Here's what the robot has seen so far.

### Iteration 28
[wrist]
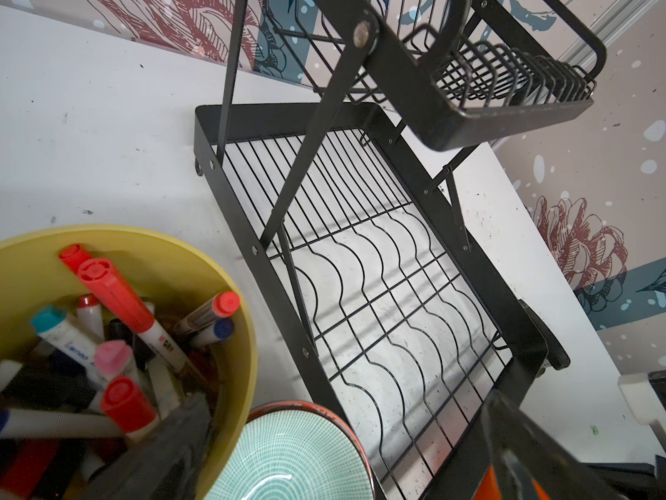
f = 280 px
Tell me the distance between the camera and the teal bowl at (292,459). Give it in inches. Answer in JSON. {"estimate_in": 7.9}
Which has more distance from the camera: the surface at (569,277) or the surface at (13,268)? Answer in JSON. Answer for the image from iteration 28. {"estimate": "surface at (569,277)"}
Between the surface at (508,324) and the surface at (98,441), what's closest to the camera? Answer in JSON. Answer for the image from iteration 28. {"estimate": "surface at (98,441)"}

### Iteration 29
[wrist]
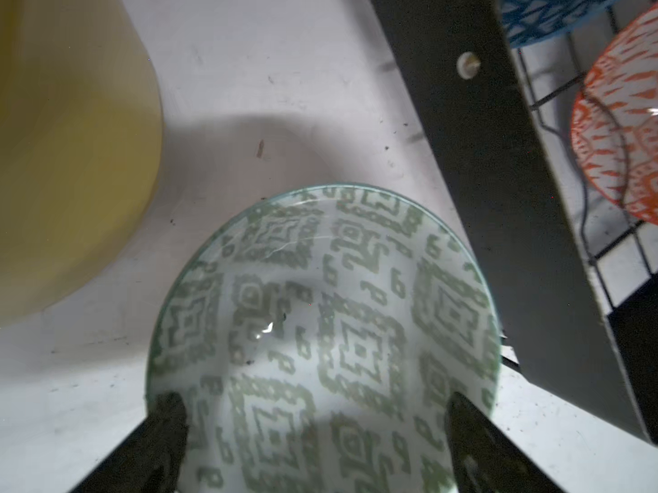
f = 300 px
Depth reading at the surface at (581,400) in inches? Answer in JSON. {"estimate_in": 5.6}
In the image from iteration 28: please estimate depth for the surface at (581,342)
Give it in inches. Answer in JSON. {"estimate_in": 19.5}
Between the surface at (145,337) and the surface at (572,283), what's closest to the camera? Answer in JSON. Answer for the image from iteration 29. {"estimate": "surface at (572,283)"}
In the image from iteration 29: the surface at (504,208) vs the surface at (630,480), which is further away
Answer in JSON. {"estimate": "surface at (630,480)"}
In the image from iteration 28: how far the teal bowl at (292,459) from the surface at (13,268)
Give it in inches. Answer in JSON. {"estimate_in": 7.3}
